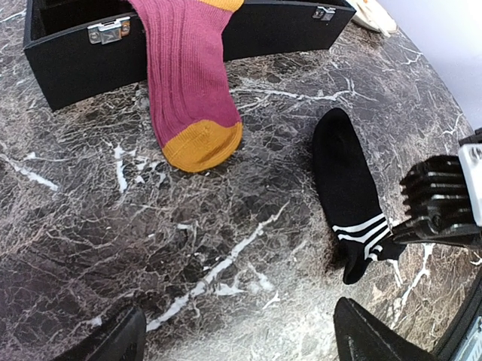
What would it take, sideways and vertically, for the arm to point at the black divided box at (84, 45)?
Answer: 11.1 cm left and 11.7 cm up
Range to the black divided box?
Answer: 14.7 cm
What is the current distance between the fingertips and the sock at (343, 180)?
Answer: 18.3 cm
